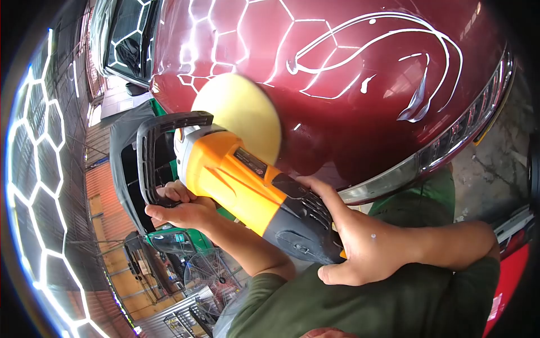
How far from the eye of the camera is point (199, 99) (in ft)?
1.086

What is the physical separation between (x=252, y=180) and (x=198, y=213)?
0.145 m

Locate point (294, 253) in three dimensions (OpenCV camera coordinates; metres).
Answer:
(0.021, 0.092, 0.182)

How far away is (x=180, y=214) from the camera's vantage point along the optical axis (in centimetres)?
23.9

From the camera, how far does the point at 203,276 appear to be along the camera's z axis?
8.495ft

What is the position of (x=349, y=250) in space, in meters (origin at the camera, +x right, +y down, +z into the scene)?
(0.079, 0.084, 0.162)

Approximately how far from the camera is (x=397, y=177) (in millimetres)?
386

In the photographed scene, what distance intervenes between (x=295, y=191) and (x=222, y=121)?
20.7 cm

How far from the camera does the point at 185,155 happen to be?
203 mm

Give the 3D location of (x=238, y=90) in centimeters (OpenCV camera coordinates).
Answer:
(-6.6, -14.4, 27.9)

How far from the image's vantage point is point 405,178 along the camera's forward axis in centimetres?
37.9

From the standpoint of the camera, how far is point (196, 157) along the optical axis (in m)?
0.196

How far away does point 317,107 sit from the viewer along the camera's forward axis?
346 mm

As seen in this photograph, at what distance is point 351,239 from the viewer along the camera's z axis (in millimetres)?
161

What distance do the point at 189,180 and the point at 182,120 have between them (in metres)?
0.079

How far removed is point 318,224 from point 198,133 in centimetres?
18.2

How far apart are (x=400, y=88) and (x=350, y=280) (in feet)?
1.205
